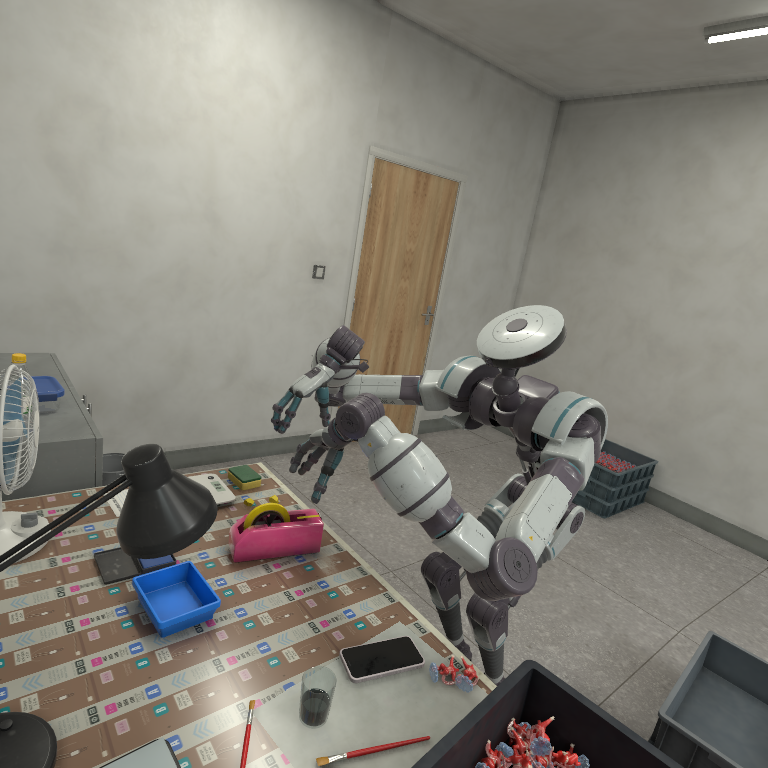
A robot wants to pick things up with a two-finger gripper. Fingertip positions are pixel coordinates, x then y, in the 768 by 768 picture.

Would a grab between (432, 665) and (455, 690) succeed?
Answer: Yes

